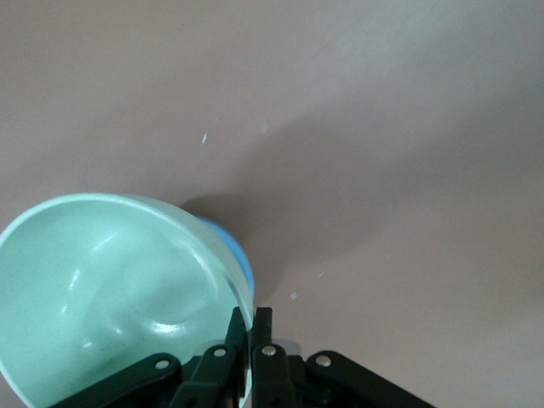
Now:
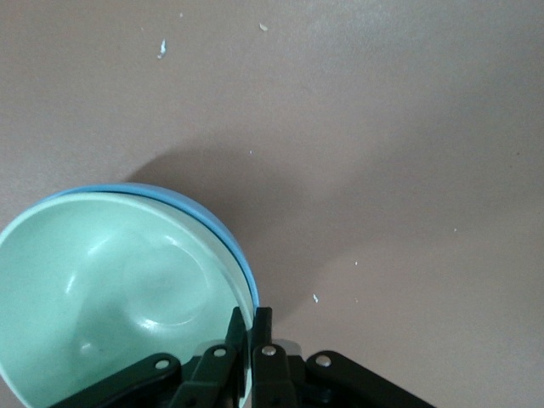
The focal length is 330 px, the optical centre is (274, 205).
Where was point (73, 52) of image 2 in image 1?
[153, 140]
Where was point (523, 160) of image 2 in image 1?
[428, 213]
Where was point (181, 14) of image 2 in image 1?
[215, 122]
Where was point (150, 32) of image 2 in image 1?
[197, 131]
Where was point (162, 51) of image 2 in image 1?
[203, 142]
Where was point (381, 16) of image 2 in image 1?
[334, 125]
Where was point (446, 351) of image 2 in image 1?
[382, 338]
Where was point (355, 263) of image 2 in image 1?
[318, 274]
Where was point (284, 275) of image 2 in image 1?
[272, 279]
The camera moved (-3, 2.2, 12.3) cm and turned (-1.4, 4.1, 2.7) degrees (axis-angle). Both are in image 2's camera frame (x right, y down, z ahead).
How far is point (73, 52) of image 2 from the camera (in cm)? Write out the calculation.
Same point in image 1: (153, 140)
Lens distortion: small
Corrected for the turn = (153, 140) rotated by (1.4, -4.1, -2.7) degrees = (121, 136)
Parallax in y = 136 - 52 = 84 px
Pixels from centre = 136 - 205 = -69 px
Depth = (focal length * move down - pixels from centre * move ahead) / parallax = (330 * 2.2 - (-69) * 12.3) / 84 = (726 - (-848.7)) / 84 = 1574.7 / 84 = 18.7 cm
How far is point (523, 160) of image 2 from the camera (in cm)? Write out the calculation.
Same point in image 1: (428, 213)
Lens distortion: small
Corrected for the turn = (428, 213) rotated by (1.4, -4.1, -2.7) degrees = (400, 198)
Parallax in x = 400 - 523 = -123 px
Pixels from centre = 400 - 274 = 126 px
Depth = (focal length * move right - pixels from centre * move ahead) / parallax = (330 * (-3) - 126 * 12.3) / (-123) = (-990 - 1549.8) / (-123) = -2539.8 / (-123) = 20.6 cm
